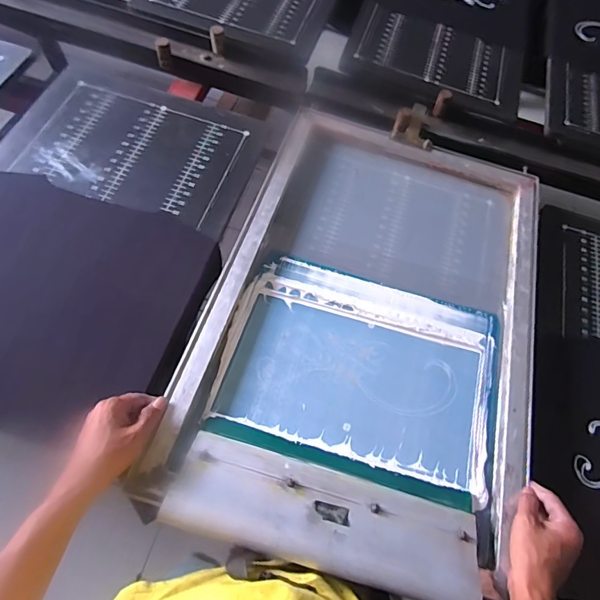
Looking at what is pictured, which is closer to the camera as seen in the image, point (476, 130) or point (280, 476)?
point (280, 476)

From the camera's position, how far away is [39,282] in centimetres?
76.0

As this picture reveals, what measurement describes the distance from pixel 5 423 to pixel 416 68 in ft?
3.304

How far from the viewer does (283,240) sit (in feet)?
2.262

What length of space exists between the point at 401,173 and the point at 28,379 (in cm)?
72.9

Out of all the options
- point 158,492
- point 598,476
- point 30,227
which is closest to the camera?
point 158,492

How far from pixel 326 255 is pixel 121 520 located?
52.7 cm

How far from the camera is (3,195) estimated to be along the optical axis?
28.06 inches

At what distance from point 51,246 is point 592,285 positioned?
0.916m

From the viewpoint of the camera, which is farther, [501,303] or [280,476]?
[501,303]

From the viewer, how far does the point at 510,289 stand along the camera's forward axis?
0.646 meters

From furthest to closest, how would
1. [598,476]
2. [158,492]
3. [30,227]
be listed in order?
[30,227], [598,476], [158,492]

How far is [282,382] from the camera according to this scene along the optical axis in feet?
1.949

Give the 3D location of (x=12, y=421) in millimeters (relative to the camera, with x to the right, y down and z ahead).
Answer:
(-475, 197, 786)

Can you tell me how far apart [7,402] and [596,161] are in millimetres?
1164

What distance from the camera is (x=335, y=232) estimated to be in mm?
707

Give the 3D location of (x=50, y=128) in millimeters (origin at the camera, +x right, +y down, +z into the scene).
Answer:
(-418, -293, 740)

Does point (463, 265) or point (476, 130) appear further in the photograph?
point (476, 130)

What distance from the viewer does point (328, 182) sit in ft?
2.354

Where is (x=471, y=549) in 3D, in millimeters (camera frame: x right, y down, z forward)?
(195, 278, 490)

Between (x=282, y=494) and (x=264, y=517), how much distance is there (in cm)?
3.1

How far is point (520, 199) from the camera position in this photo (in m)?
0.708

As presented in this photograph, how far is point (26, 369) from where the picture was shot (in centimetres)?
77.5
